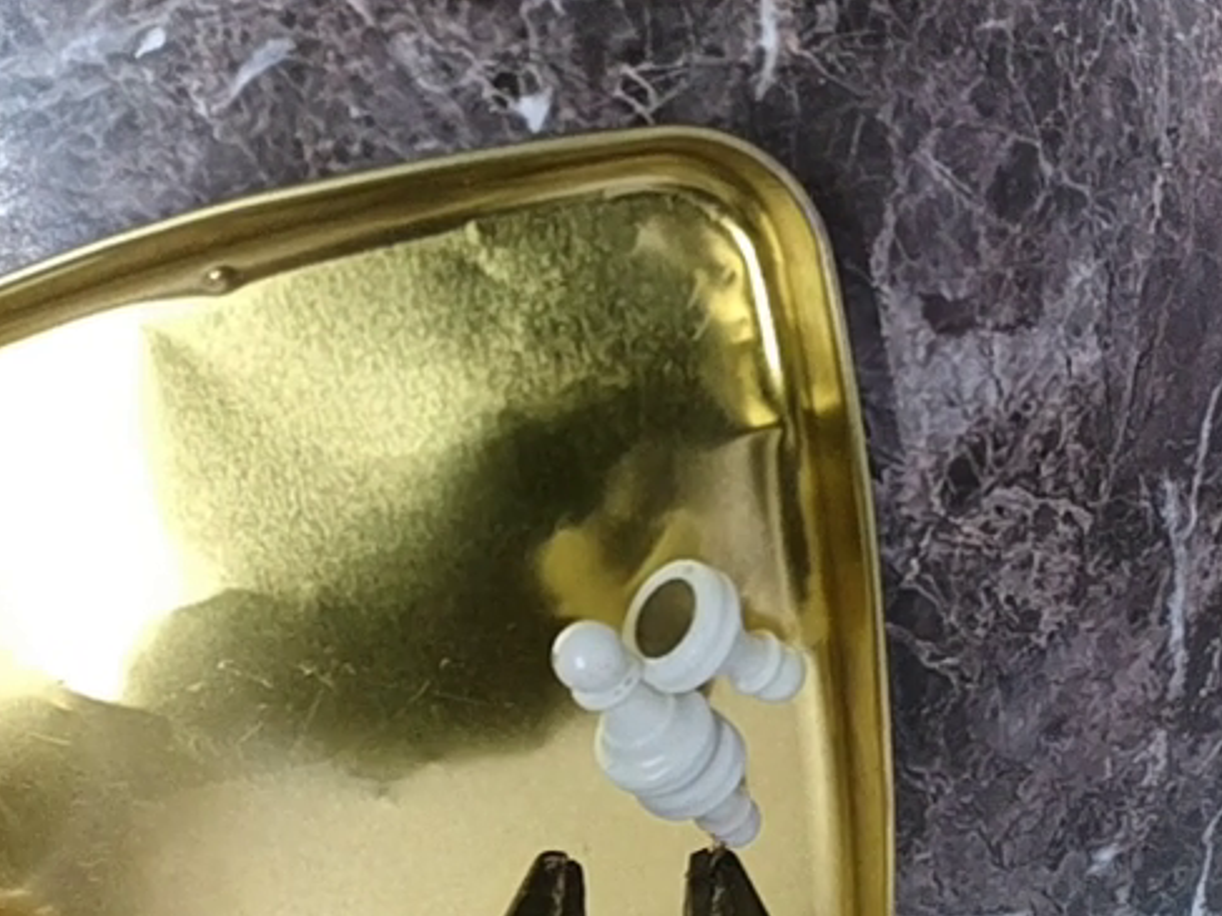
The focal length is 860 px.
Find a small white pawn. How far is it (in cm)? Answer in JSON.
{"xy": [691, 598], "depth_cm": 10.1}
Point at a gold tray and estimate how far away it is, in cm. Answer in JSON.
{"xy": [239, 500], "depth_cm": 9.2}
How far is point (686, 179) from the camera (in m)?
0.090
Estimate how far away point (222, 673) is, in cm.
9.8
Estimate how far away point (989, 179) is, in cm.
10.0
